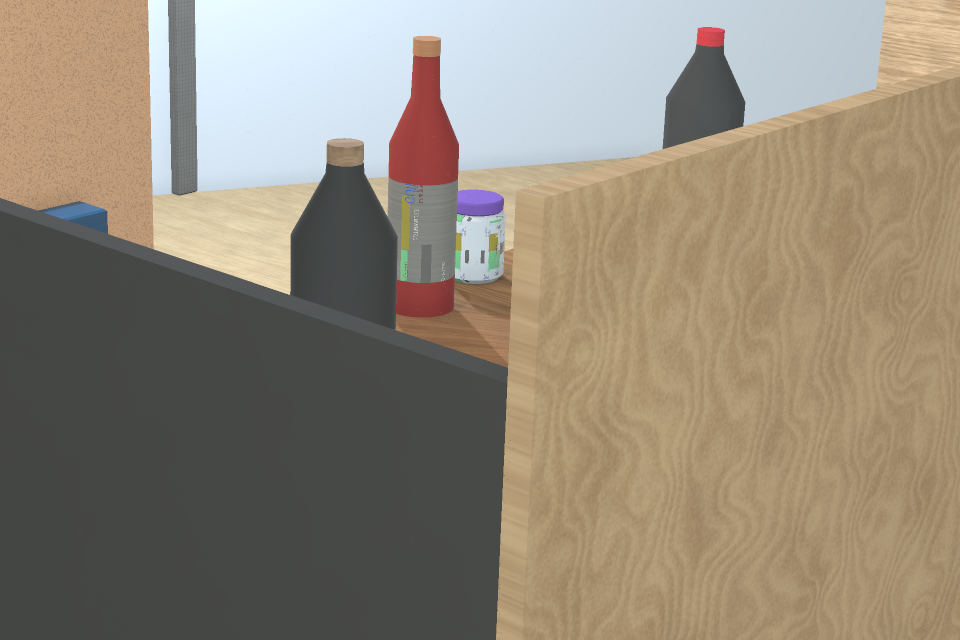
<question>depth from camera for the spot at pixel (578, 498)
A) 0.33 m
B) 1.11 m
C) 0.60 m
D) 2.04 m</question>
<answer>B</answer>
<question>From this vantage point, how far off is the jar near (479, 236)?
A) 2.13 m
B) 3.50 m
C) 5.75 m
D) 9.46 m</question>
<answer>A</answer>
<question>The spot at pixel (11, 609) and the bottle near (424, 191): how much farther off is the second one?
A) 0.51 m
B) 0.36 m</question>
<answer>A</answer>
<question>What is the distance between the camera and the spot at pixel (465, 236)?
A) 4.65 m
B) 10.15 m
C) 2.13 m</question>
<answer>C</answer>
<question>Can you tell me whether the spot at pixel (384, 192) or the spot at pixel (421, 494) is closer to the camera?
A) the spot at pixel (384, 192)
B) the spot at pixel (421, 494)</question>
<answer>B</answer>
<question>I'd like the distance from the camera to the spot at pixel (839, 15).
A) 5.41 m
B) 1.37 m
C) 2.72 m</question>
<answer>A</answer>
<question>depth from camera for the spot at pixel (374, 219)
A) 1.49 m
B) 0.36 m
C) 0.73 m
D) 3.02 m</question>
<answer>A</answer>
